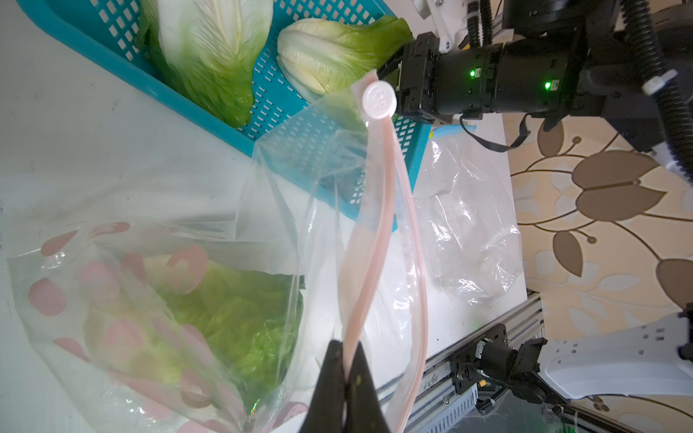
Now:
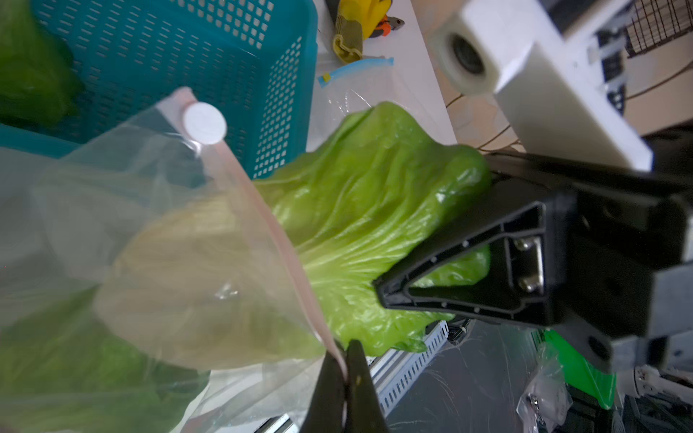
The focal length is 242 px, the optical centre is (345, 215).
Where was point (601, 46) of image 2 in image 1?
out of view
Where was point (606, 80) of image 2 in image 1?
moved
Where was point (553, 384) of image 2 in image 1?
out of view
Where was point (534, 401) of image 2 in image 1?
out of view
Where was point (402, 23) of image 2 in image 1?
hidden
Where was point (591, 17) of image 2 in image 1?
out of view
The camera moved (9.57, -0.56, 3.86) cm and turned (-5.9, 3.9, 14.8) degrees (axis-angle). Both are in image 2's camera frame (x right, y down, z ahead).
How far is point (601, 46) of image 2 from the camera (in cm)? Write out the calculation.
Same point in image 1: out of view, so can't triangulate
Depth ≈ 8.9 cm
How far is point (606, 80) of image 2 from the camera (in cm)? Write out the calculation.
Same point in image 1: it moved, so can't triangulate
Depth ≈ 9.2 cm
